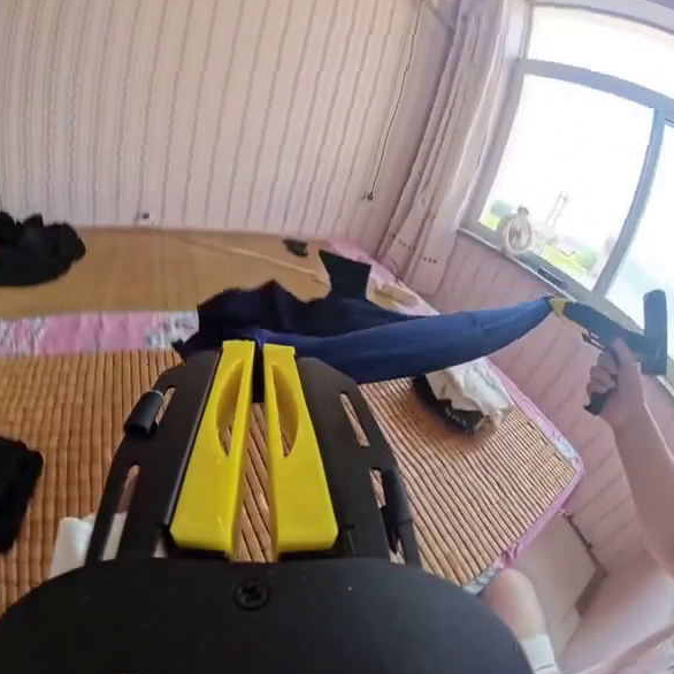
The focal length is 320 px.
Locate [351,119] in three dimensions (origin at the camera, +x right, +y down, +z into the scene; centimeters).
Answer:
(16.2, -146.3, 193.6)

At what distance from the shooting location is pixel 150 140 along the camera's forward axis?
4.668ft

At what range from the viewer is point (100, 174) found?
1.373 m

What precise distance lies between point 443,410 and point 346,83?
202.5 cm

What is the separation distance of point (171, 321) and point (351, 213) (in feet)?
5.721

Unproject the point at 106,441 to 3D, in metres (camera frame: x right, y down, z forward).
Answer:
(-0.503, 0.237, 0.576)

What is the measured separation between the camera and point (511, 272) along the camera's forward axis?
1.947 m

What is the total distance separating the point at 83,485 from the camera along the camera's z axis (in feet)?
1.553

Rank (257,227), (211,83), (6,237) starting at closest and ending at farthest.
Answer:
(6,237) < (211,83) < (257,227)

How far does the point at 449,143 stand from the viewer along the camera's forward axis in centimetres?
205.8

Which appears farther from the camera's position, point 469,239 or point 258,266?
point 469,239

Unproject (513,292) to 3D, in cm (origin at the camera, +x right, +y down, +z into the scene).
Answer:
(113.4, -27.5, 194.1)

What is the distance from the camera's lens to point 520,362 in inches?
75.47

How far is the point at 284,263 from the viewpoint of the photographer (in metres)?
1.714

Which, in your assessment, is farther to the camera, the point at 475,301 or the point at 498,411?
the point at 475,301

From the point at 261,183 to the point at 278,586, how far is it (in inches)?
85.75

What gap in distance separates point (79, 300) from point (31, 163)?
111.8cm

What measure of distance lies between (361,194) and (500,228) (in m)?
1.015

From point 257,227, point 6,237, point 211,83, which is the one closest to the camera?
point 6,237

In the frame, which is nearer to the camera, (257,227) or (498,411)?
(498,411)

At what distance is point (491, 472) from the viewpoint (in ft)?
3.078

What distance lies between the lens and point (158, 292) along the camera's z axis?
1.143m

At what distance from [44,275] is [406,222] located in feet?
7.745
